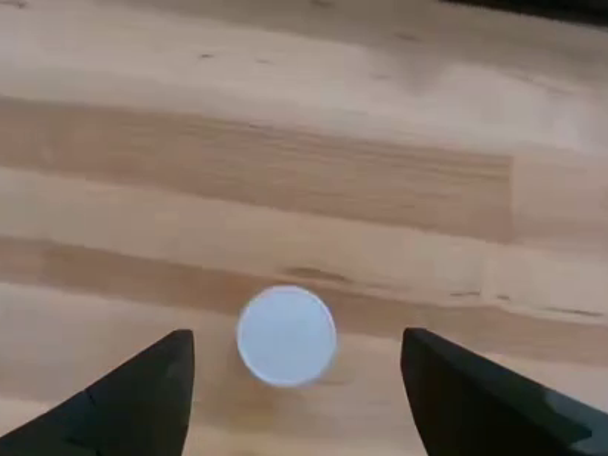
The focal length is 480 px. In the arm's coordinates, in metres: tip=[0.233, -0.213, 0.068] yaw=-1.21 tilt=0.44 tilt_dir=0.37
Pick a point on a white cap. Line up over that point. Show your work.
White cap: at (287, 338)
Where the gripper would land: (299, 340)
Error right in the picture ≈ -0.003 m
Error up in the picture ≈ 0.000 m
Picture right, in the arm's axes = (cos(yaw), sin(yaw)) = (cos(-1.21), sin(-1.21)) = (0.353, -0.936)
Picture up, in the arm's axes = (-sin(yaw), cos(yaw)) = (0.936, 0.353)
Move = error right × picture right + error up × picture up = -0.003 × (0.353, -0.936) + 0.000 × (0.936, 0.353) = (-0.001, 0.003) m
Goal = tip + move = (0.233, -0.213) + (-0.001, 0.003) = (0.232, -0.210) m
Distance to move = √((-0.001)² + 0.003²) = 0.003 m
Already lined up (within 0.02 m)? 0.003 < 0.02, so yes
